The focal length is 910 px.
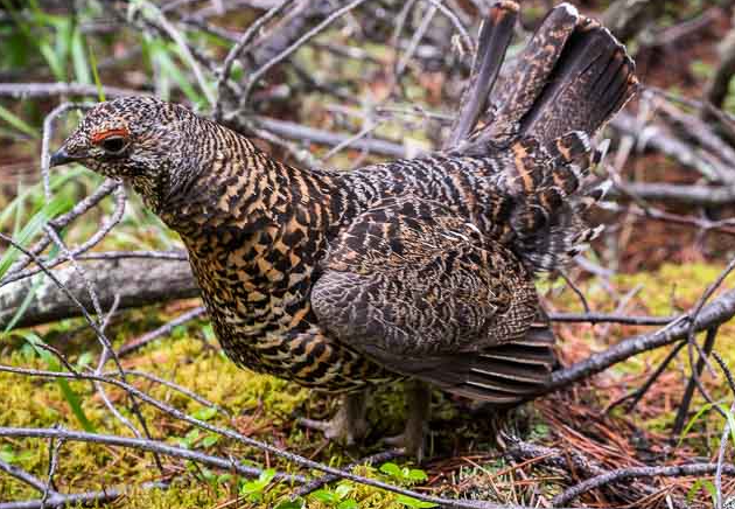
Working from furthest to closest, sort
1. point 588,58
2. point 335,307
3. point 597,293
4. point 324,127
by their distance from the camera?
point 324,127 > point 597,293 > point 588,58 > point 335,307

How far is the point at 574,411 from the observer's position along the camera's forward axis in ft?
14.0

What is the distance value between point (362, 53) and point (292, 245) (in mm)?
3460

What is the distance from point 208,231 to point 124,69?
4.49 meters

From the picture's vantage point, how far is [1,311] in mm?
4347

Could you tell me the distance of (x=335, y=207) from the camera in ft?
12.1

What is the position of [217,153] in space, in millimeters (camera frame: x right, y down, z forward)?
(-552, -373, 3380)

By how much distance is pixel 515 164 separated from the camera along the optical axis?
4178mm

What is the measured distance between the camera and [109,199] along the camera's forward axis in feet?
19.0

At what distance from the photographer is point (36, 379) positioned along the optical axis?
4398 mm

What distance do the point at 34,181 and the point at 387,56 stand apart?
2.86 meters

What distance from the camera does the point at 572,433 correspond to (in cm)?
403

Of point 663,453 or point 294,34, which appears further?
point 294,34

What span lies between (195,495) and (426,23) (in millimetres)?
2879

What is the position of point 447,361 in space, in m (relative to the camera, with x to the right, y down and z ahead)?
(0.33, 0.44, 3.70)

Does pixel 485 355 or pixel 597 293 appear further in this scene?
pixel 597 293

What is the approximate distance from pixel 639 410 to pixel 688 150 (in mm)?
2622

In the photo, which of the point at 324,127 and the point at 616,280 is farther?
the point at 324,127

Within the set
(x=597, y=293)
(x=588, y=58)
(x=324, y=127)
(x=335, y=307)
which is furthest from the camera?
(x=324, y=127)

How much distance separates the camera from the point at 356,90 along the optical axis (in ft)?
23.3

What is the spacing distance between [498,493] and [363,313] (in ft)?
3.03

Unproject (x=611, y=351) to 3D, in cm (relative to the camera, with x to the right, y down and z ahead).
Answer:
(110, 44, 403)

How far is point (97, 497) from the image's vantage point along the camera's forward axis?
144 inches
